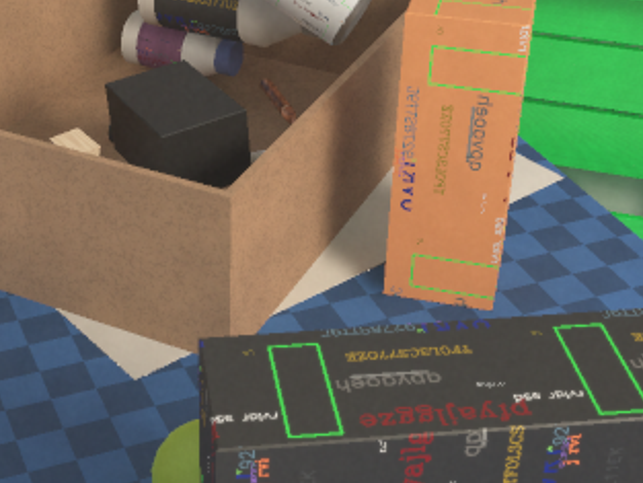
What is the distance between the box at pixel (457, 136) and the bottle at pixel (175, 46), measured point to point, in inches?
about 14.7 inches

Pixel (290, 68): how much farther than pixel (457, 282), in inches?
about 11.4 inches

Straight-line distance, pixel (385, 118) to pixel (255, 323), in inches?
about 8.5 inches

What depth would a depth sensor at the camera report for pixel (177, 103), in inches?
about 33.4 inches

